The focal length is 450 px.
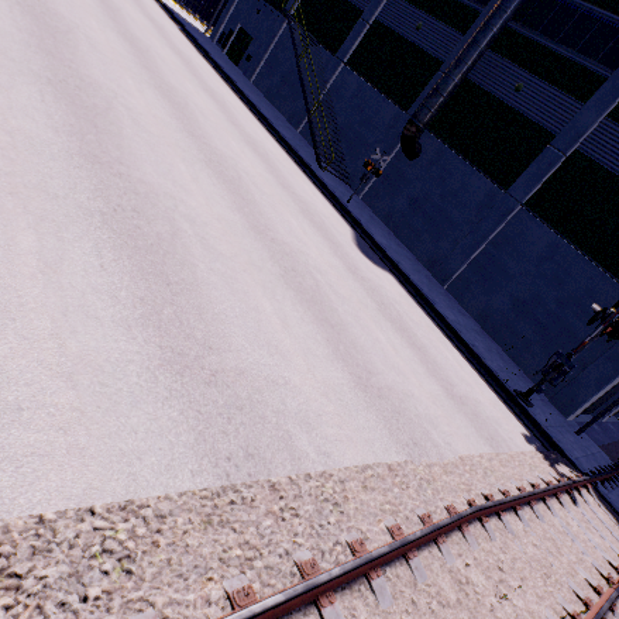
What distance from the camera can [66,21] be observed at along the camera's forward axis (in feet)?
49.9

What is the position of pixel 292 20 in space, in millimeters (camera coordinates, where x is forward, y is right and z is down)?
(30310, -841, -18002)

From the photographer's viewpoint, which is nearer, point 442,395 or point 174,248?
point 174,248

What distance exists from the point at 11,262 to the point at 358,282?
9.46 m

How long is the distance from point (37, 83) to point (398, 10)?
23.8 m

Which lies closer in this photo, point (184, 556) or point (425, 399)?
point (184, 556)

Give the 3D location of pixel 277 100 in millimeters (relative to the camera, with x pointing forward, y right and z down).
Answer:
(33376, -2043, -14429)

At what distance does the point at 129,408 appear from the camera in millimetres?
4643

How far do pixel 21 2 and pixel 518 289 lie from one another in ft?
62.0

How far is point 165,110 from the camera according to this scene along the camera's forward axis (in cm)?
1458

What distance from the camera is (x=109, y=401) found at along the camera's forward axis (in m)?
4.57

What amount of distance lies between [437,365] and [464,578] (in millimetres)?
7152

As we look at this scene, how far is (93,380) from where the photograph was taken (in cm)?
467

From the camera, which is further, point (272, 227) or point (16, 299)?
point (272, 227)

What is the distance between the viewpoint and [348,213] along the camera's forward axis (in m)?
20.4

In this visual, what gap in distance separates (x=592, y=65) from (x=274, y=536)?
2263cm

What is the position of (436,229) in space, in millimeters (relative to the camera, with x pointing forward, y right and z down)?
(22292, 6396, -3919)

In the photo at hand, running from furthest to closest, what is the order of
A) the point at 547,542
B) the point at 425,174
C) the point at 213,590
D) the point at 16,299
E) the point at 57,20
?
1. the point at 425,174
2. the point at 57,20
3. the point at 547,542
4. the point at 16,299
5. the point at 213,590

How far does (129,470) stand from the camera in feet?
13.4

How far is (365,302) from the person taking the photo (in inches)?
490

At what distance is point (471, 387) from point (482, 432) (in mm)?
2454

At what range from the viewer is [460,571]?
546 cm

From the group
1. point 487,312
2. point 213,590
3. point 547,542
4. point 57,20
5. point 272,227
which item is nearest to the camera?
point 213,590
